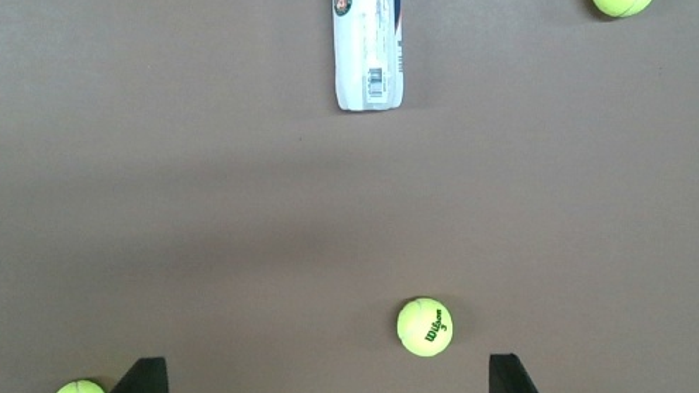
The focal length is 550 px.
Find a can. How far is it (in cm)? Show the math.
Position in the image: (365, 6)
Edges: (331, 7), (400, 5)
Span in pixels = sqrt((400 - 331)^2 + (7 - 5)^2) = 69 px
True span: about 7.3 cm
Distance from the camera = focal length * true span / span in pixels = 550 * 7.3 / 69 = 58.2 cm
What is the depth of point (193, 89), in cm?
64.8
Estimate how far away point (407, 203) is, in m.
0.672
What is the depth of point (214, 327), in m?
0.712
